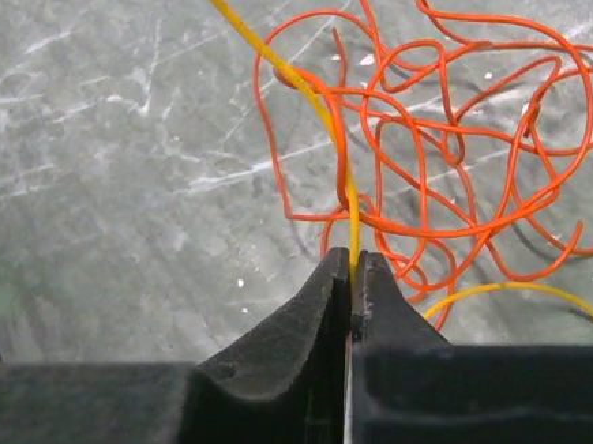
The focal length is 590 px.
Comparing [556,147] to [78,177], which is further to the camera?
[78,177]

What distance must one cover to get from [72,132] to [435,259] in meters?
0.182

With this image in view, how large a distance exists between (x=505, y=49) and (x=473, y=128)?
0.033 m

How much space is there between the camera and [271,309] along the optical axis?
0.236m

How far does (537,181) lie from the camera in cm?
19.9

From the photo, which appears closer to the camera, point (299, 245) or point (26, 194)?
point (299, 245)

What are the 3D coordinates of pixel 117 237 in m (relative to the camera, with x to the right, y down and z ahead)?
(-0.076, 0.006, 0.271)

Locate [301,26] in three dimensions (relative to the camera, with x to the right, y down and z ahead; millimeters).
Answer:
(3, -83, 248)

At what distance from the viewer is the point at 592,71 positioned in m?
0.195

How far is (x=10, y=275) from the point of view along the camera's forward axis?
0.964ft

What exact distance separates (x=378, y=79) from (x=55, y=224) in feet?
0.534

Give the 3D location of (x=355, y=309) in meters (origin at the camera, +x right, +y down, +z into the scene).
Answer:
(0.010, 0.015, 0.104)

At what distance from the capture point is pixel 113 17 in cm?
29.2

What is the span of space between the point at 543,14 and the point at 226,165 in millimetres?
139

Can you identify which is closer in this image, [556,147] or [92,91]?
[556,147]

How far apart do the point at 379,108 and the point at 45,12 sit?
18.8 cm

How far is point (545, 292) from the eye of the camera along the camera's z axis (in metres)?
0.193

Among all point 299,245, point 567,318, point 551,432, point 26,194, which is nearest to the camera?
point 551,432

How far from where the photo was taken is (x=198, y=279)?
25.1 centimetres

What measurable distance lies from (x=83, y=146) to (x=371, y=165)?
0.141 m

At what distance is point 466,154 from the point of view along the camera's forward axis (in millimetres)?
211

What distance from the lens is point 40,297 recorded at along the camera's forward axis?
0.285 meters

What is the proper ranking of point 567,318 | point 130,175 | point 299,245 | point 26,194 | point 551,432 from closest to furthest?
1. point 551,432
2. point 567,318
3. point 299,245
4. point 130,175
5. point 26,194
